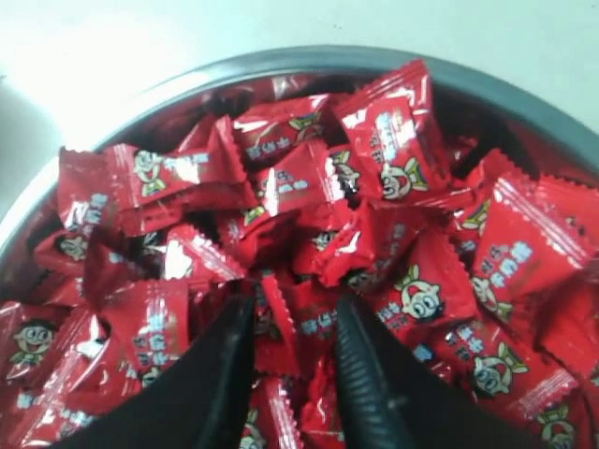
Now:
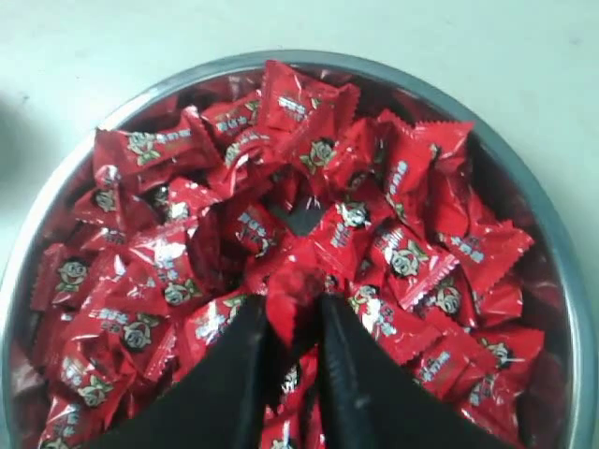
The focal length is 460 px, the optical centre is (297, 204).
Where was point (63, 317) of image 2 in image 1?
[19, 399]
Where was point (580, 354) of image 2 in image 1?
out of view
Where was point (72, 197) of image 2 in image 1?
[34, 238]
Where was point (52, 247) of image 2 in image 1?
[7, 305]
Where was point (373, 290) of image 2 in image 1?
hidden
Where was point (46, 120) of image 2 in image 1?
[22, 108]
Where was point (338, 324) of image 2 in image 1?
on the gripper
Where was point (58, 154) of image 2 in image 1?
[35, 157]
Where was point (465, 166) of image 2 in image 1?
out of view
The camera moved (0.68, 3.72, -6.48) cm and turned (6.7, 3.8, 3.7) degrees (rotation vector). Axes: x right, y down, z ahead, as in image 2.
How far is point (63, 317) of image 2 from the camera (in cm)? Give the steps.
Same point in image 1: (19, 399)
Lens distortion: small
With the camera's turn undone = (19, 399) rotated by (-6.7, -3.8, -3.7) degrees = (-28, 498)
Shift in y = 498 − 317 = 181 px
Pixels from centre = 498 − 204 = 294 px
Depth = (focal length × move down − pixels from centre × move ahead) ÷ shift = (460 × 3.72 − 294 × (-6.48)) ÷ 181 = (1711.2 − (-1905.12)) ÷ 181 = 3616.32 ÷ 181 = 20.0 cm
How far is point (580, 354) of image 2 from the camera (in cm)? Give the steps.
Same point in image 1: out of view, so can't triangulate
Estimated depth ≈ 15.8 cm
